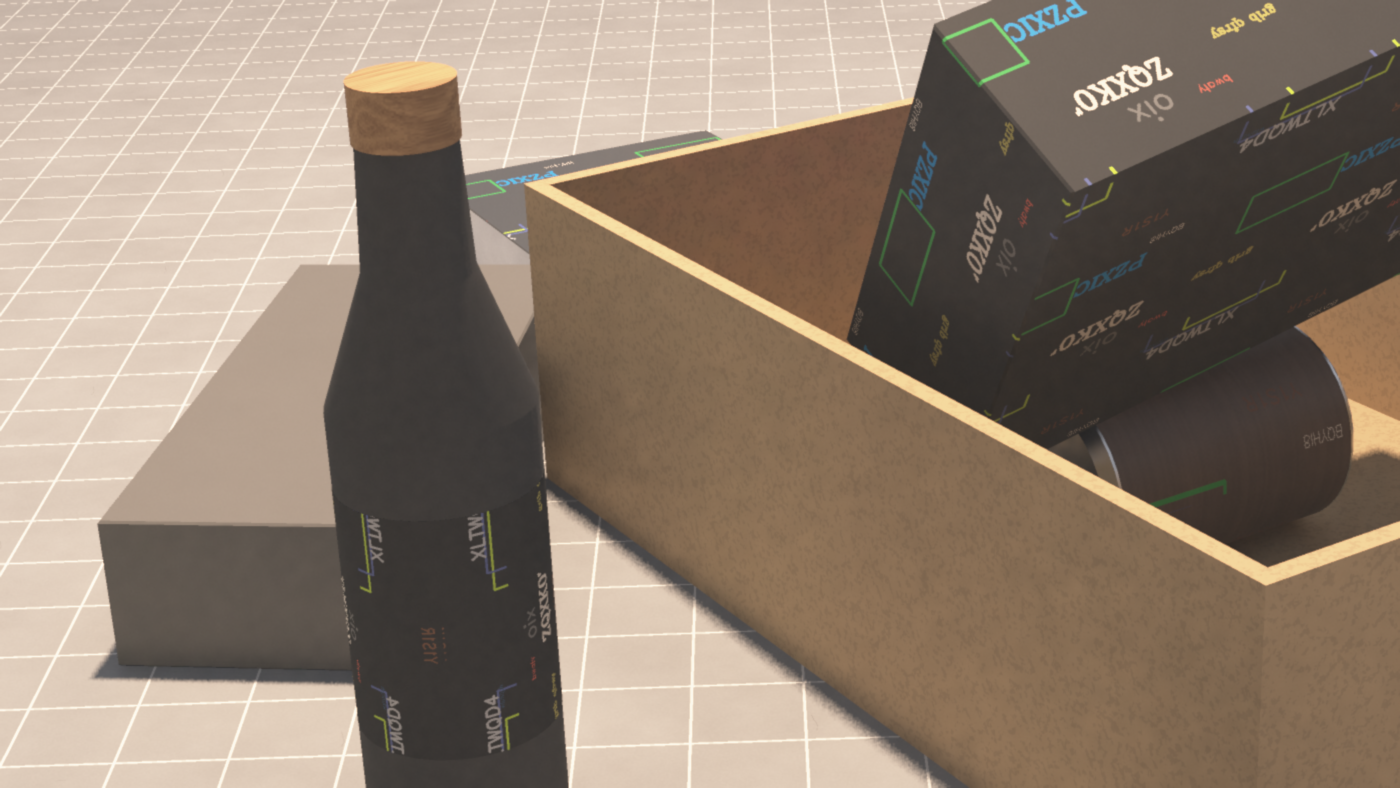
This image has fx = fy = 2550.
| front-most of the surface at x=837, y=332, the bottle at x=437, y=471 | The bottle at x=437, y=471. |
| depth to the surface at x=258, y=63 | 62.2 in. |
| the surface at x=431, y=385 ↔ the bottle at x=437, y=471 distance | 0.9 in. |
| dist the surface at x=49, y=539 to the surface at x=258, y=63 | 26.5 in. |
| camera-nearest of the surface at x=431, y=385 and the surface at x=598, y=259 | The surface at x=431, y=385. |
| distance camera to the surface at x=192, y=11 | 67.4 in. |
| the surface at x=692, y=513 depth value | 34.9 in. |
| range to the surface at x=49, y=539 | 37.8 in. |
